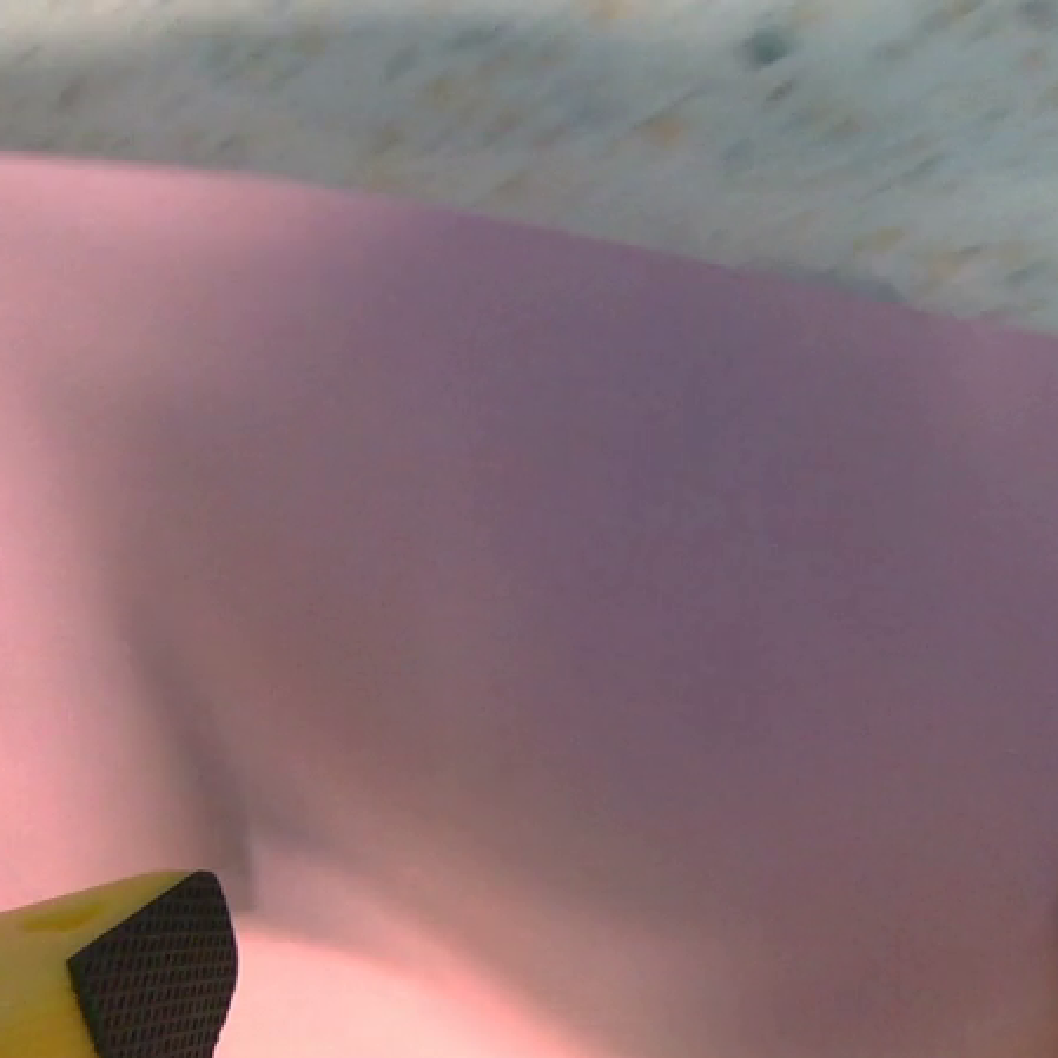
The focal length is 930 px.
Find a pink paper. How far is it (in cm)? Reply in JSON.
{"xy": [689, 646], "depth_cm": 9.1}
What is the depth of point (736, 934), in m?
0.10
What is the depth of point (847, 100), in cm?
8.1
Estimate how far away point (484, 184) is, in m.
0.09
